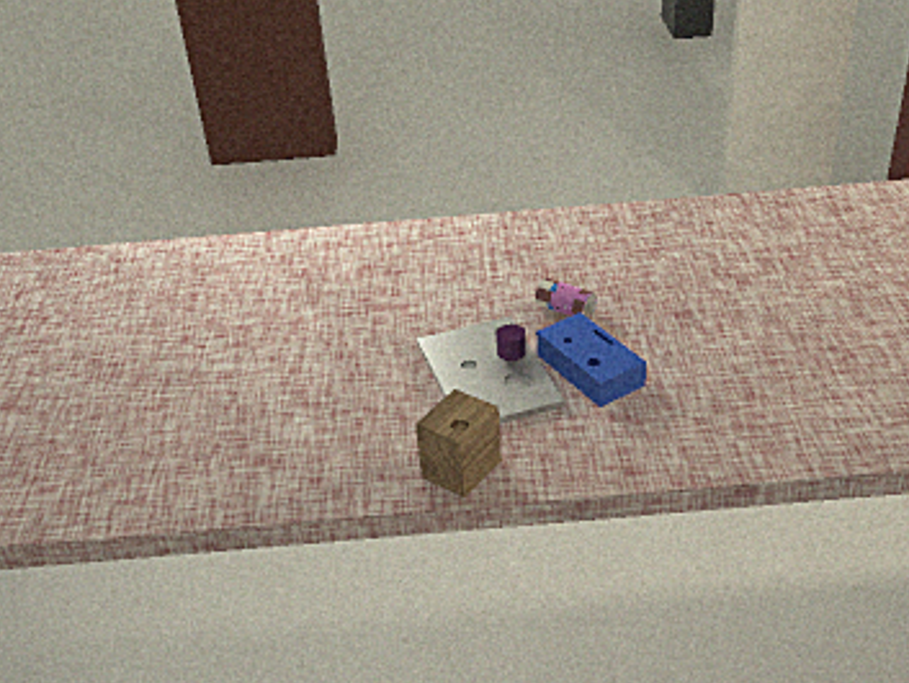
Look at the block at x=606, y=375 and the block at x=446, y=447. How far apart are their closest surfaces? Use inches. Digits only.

4.9

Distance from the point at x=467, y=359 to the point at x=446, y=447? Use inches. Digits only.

7.7

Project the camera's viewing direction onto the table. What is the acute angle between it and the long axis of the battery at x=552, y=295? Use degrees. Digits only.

52

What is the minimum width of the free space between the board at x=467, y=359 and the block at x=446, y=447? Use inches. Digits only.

0.5

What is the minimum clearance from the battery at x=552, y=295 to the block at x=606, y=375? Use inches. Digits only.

0.7

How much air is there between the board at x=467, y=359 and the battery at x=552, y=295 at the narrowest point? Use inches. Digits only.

1.4

